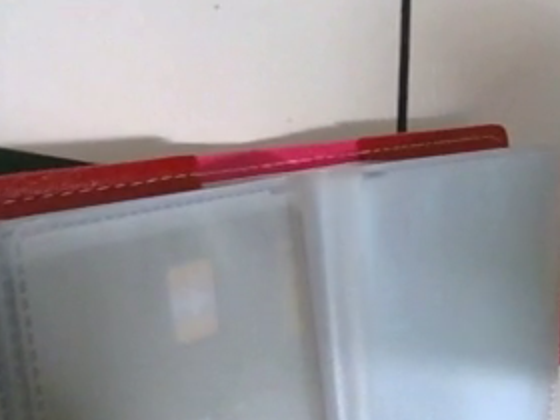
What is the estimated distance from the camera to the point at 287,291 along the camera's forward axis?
0.128m

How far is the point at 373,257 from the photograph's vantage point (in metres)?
0.146

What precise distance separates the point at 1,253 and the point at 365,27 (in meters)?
0.099

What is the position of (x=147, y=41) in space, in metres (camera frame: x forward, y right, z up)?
(0.123, -0.020, 0.025)

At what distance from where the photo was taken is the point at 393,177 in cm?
15.3

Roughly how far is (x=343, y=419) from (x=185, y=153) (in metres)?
0.053

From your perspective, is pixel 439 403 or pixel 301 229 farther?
pixel 439 403

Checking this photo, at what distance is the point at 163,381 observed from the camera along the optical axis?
0.107 meters

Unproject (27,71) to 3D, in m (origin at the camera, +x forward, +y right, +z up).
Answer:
(0.106, -0.034, 0.019)

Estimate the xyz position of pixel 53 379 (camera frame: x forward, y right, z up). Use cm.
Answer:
(9.5, -2.8, -2.1)

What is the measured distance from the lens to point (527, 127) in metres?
0.221

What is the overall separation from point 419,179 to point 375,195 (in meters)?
0.015

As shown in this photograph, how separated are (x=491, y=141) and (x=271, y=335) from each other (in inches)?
3.59

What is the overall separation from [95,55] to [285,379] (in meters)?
0.057

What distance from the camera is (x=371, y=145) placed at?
0.157 metres

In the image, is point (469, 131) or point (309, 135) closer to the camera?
point (309, 135)

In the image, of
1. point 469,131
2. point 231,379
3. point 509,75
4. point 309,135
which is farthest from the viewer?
point 509,75

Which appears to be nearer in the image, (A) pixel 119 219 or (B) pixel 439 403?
(A) pixel 119 219

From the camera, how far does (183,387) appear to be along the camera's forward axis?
110 millimetres

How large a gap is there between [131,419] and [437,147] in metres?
0.100

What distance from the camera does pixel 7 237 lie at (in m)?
0.092

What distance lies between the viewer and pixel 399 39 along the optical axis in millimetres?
175

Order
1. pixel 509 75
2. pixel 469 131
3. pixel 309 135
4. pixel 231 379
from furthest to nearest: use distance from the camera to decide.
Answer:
1. pixel 509 75
2. pixel 469 131
3. pixel 309 135
4. pixel 231 379
